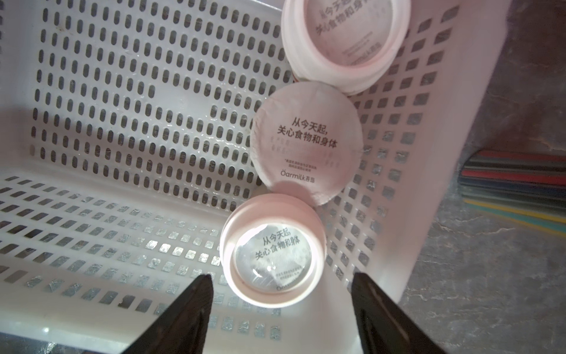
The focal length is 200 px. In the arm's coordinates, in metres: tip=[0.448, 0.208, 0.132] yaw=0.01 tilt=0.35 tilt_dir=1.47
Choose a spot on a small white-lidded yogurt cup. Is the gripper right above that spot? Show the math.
Small white-lidded yogurt cup: pixel (272, 237)
Spot straight below the gripper: (277, 242)
Error right in the picture ≈ -0.004 m
Error up in the picture ≈ 0.003 m
Picture right, in the arm's axes = (cos(yaw), sin(yaw)) = (cos(0.01), sin(0.01)) = (1.000, 0.010)
Picture up, in the arm's axes = (-sin(yaw), cos(yaw)) = (-0.010, 1.000)
Move = error right * picture right + error up * picture up = -0.004 * (1.000, 0.010) + 0.003 * (-0.010, 1.000) = (-0.004, 0.003) m
Target = tip + move = (0.448, 0.208) + (-0.004, 0.003) = (0.444, 0.211) m
Length of the move = sqrt((-0.004)^2 + 0.003^2) = 0.005 m
Lined up (within 0.02 m)? 0.005 < 0.02, so yes
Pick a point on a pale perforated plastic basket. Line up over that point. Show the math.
Pale perforated plastic basket: pixel (136, 85)
Spot straight below the gripper: (277, 242)
Error right in the picture ≈ -0.127 m
Error up in the picture ≈ 0.113 m
Picture right, in the arm's axes = (cos(yaw), sin(yaw)) = (cos(0.01), sin(0.01)) = (1.000, 0.010)
Picture up, in the arm's axes = (-sin(yaw), cos(yaw)) = (-0.010, 1.000)
Move = error right * picture right + error up * picture up = -0.127 * (1.000, 0.010) + 0.113 * (-0.010, 1.000) = (-0.128, 0.112) m
Target = tip + move = (0.448, 0.208) + (-0.128, 0.112) = (0.320, 0.320) m
Length of the move = sqrt((-0.128)^2 + 0.112^2) = 0.170 m
Lined up before moving (within 0.02 m)? 0.170 >= 0.02, so no
